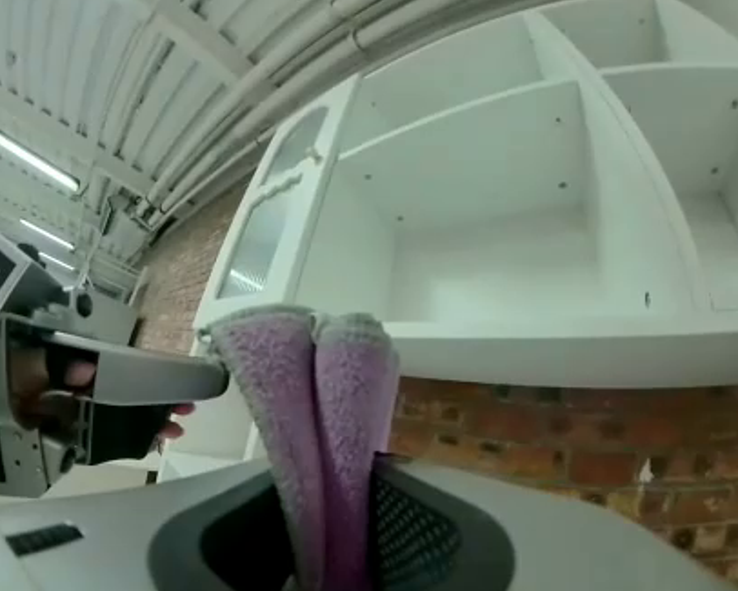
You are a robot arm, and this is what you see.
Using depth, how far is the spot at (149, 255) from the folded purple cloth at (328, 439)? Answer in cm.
394.6 cm

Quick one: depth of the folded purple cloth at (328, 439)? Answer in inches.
3.1 in

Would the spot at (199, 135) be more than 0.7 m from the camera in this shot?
Yes

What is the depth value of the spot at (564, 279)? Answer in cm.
41.1 cm

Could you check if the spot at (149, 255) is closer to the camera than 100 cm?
No

